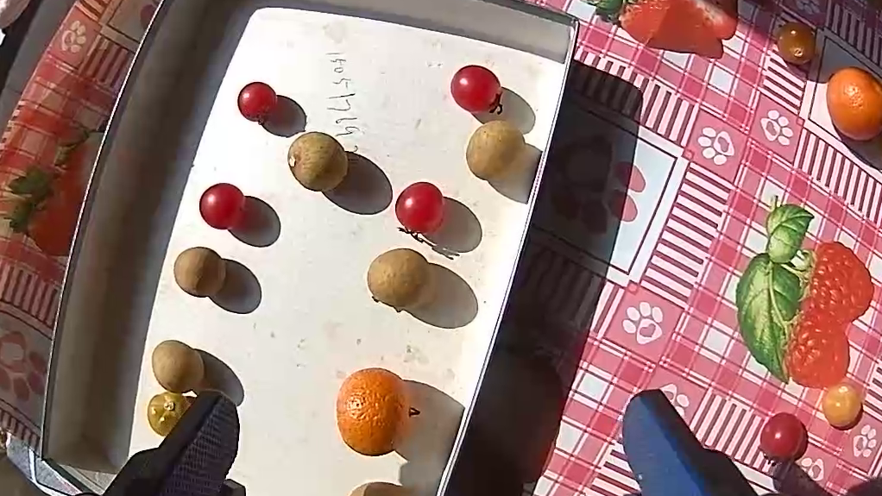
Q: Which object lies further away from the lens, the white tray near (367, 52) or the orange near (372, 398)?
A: The white tray.
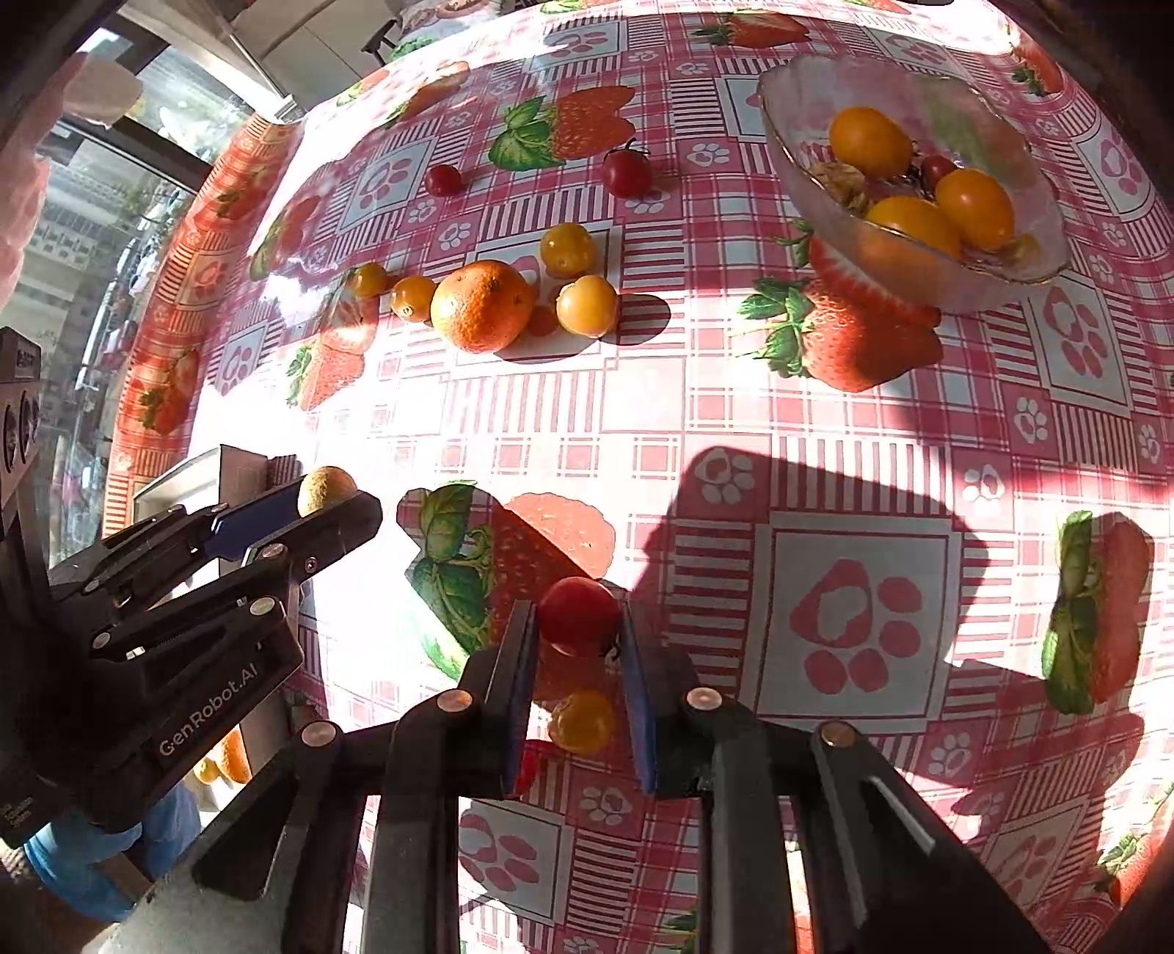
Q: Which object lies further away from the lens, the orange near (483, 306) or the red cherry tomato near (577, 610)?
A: The orange.
